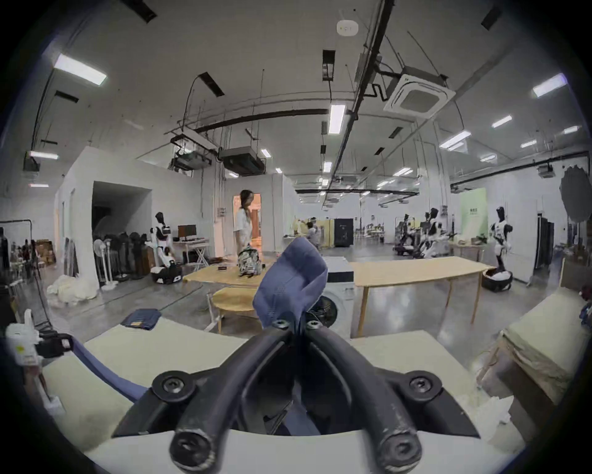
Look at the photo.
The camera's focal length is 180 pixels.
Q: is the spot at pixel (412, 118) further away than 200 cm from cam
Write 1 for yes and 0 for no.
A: 1
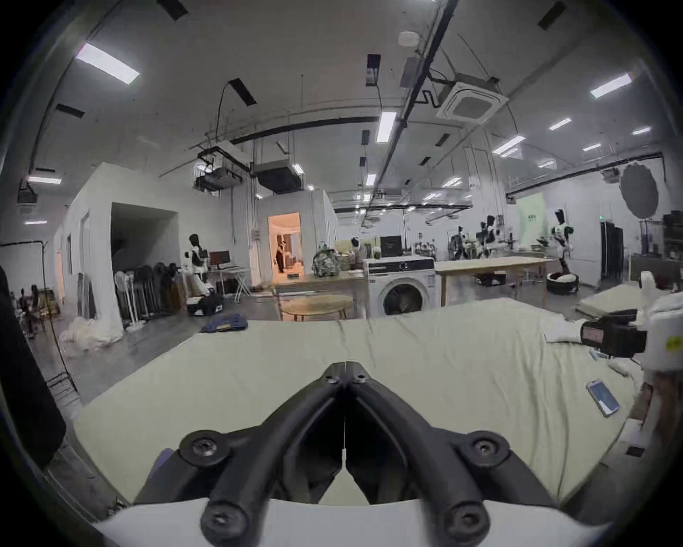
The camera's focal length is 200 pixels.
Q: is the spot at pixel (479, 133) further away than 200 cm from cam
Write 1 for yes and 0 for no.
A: 1
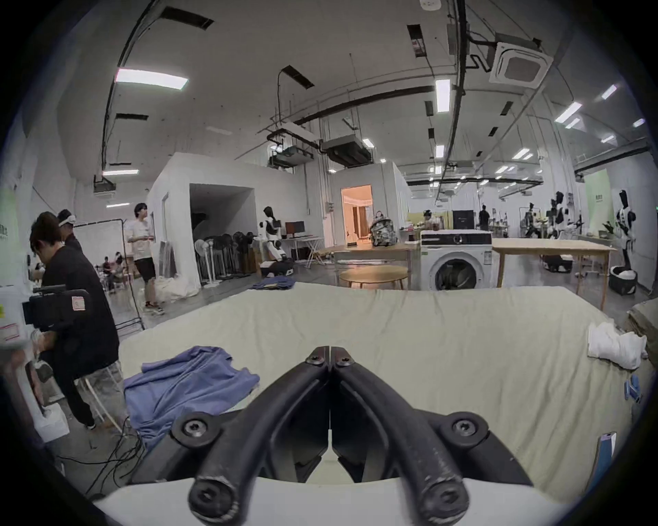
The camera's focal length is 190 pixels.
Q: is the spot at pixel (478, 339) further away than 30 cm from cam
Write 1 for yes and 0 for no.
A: 1
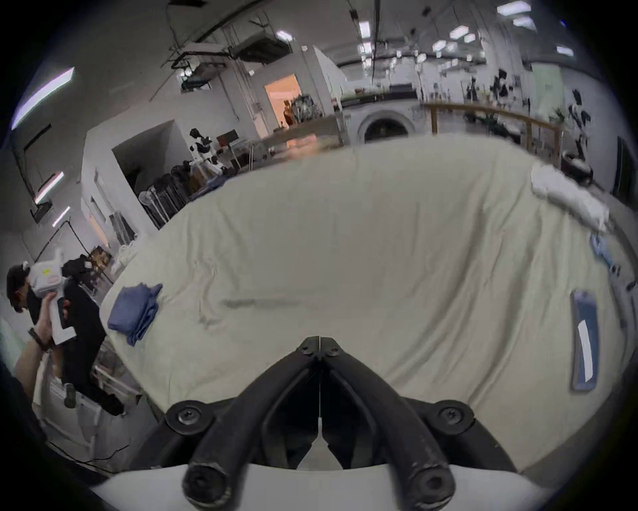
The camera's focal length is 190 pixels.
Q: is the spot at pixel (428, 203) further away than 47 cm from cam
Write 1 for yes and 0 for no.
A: 0
